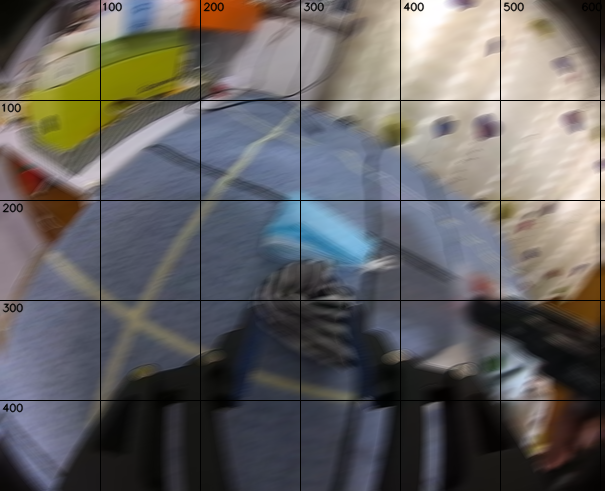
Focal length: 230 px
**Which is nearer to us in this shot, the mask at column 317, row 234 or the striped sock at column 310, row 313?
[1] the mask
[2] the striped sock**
[2]

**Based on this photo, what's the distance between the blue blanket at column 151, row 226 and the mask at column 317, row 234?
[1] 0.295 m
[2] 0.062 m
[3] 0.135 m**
[3]

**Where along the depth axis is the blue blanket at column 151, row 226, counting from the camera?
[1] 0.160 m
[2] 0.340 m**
[1]

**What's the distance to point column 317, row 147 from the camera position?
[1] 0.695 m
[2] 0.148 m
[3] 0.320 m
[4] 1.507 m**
[3]

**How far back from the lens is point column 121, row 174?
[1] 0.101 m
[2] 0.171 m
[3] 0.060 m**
[2]

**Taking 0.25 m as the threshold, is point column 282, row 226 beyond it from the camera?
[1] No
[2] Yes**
[1]

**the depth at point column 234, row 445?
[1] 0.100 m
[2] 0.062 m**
[1]

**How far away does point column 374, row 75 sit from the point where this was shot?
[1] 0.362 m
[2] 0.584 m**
[1]

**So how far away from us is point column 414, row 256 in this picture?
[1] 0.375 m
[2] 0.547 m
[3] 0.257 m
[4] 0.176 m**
[3]

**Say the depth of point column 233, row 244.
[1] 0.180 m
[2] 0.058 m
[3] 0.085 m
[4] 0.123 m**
[1]

